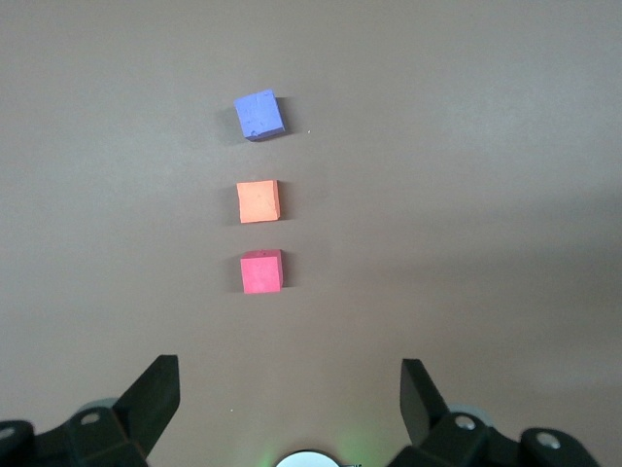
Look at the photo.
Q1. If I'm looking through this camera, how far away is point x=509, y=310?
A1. From the lens, point x=509, y=310 is about 683 millimeters away.

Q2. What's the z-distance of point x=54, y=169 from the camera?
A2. From the viewpoint of this photo, point x=54, y=169 is 640 millimeters away.

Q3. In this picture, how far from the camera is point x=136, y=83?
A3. From where the picture was taken, point x=136, y=83 is about 619 millimeters away.

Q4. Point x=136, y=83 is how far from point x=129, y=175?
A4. As the crow flies, point x=129, y=175 to point x=136, y=83 is 153 millimeters.

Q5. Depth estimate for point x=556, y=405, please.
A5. Looking through the camera, point x=556, y=405 is about 712 millimeters away.

